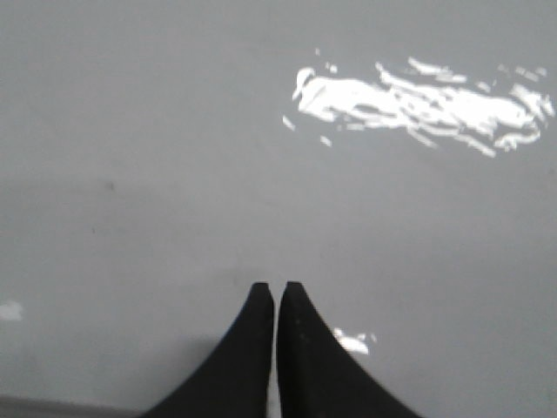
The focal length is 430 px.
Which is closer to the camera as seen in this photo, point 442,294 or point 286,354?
point 286,354

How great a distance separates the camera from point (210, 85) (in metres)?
0.19

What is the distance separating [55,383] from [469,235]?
0.17m

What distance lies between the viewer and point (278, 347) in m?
0.10

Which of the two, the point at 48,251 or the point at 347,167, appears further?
the point at 347,167

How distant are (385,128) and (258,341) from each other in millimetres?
133

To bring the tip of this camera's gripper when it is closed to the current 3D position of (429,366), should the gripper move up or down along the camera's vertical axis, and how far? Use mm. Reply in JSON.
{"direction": "down", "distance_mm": 35}

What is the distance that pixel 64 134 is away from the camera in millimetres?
173

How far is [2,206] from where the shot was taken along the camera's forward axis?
0.537 ft

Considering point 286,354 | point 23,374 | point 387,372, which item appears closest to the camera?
point 286,354

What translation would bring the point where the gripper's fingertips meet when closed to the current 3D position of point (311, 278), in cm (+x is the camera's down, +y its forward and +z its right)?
(0.2, 5.5, 1.3)

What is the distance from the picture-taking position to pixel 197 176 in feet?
0.57

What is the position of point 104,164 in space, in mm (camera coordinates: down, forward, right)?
(-11, 172, -69)

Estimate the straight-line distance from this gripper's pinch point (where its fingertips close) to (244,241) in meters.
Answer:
0.06

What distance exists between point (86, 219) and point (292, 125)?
0.302ft

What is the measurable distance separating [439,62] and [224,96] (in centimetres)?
9.8

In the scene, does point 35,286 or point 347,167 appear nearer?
point 35,286

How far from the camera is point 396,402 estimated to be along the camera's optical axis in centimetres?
6.6

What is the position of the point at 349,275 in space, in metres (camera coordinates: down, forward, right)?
(0.034, 0.174, 0.029)

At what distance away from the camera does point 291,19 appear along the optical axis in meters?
0.20

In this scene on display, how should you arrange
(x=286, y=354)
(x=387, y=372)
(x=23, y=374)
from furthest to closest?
(x=387, y=372), (x=23, y=374), (x=286, y=354)

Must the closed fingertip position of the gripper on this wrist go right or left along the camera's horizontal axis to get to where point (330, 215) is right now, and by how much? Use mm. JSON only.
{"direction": "right", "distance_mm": 22}

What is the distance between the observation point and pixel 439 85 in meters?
0.20

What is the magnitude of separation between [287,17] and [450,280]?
0.449 ft

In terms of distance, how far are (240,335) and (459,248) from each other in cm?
12.8

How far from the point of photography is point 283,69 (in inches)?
7.64

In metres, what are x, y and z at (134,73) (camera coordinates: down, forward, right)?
(-0.050, 0.184, -0.062)
